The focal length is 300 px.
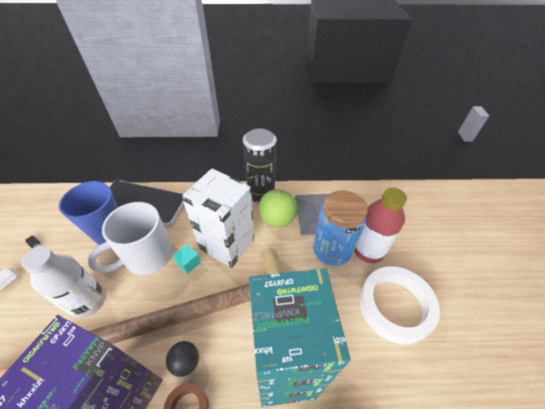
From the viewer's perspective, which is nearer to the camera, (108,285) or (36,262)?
(36,262)

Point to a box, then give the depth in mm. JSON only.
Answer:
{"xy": [295, 336], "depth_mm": 216}

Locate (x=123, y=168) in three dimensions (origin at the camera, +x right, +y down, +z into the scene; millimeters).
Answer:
(-982, -238, 1946)

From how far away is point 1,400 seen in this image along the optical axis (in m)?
0.227

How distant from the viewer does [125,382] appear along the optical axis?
288 mm

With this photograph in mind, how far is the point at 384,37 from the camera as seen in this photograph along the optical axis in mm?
2406

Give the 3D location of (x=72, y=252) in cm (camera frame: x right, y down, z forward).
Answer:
(-32.7, 7.9, 48.5)

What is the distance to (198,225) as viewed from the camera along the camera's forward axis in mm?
426

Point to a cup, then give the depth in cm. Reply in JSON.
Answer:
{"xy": [87, 204], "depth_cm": 47.4}

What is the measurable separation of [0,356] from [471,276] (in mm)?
676

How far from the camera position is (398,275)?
1.444ft

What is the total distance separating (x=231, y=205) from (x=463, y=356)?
0.365 metres

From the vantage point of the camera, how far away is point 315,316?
22.5cm

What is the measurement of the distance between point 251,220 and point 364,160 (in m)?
1.727

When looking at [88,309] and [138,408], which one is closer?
[138,408]

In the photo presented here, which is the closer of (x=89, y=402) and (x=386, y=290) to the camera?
(x=89, y=402)

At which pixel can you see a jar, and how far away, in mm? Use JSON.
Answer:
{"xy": [339, 227], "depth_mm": 395}

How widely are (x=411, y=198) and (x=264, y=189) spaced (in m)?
0.285

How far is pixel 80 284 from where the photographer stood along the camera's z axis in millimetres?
378

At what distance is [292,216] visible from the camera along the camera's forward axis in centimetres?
49.2
